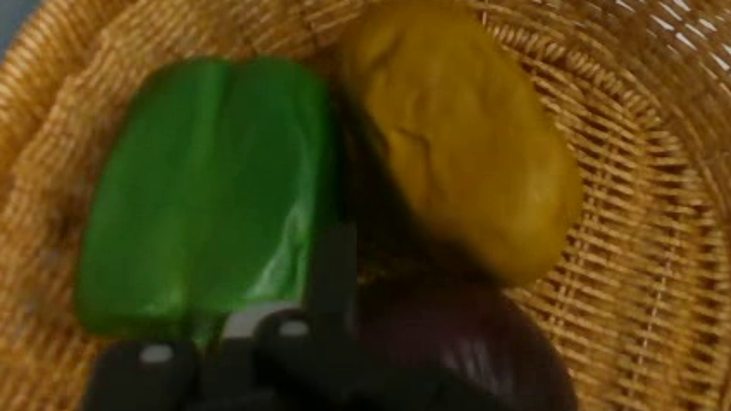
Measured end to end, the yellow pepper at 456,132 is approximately 90mm.
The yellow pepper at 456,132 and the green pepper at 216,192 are 67mm apart.
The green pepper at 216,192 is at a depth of 271mm.
